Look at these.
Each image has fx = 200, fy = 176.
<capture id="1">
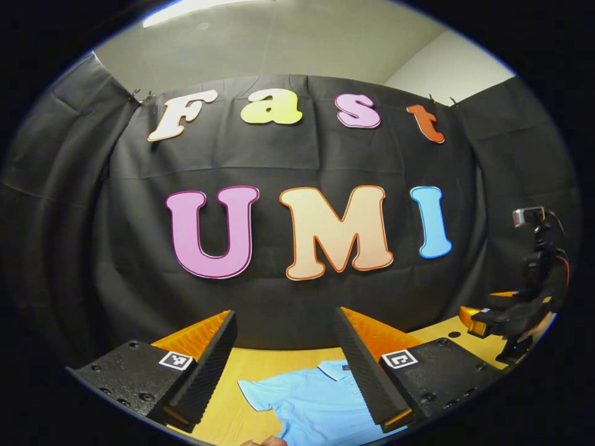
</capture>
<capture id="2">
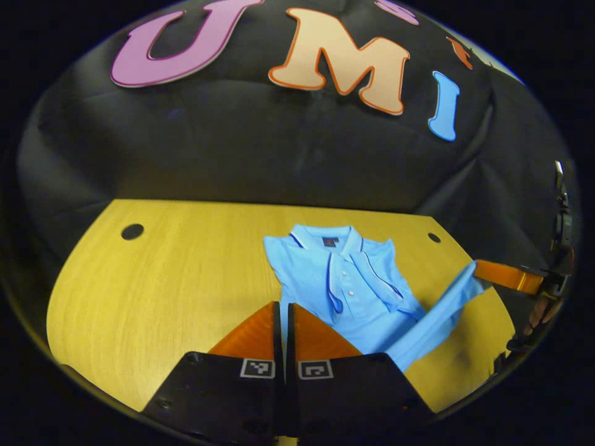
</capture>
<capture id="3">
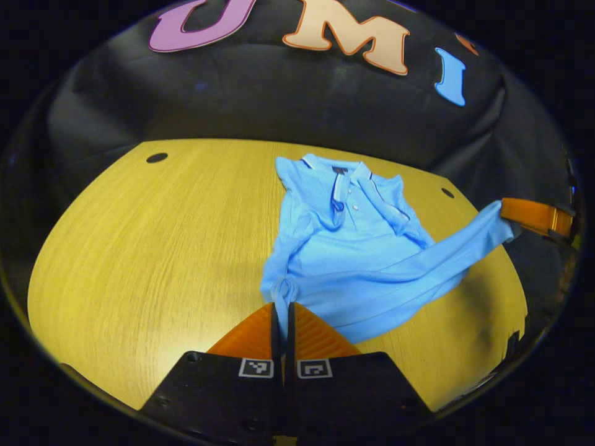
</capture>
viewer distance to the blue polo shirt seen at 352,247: 10.2 inches
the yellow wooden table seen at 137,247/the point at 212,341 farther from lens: the yellow wooden table seen at 137,247
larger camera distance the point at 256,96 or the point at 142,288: the point at 256,96
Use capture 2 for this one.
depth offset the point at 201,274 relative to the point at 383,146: -6.2 inches
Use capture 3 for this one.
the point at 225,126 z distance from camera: 17.2 inches
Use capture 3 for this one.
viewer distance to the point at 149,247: 7.8 inches
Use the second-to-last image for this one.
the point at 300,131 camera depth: 14.7 inches
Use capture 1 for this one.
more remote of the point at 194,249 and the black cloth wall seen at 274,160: the black cloth wall seen at 274,160
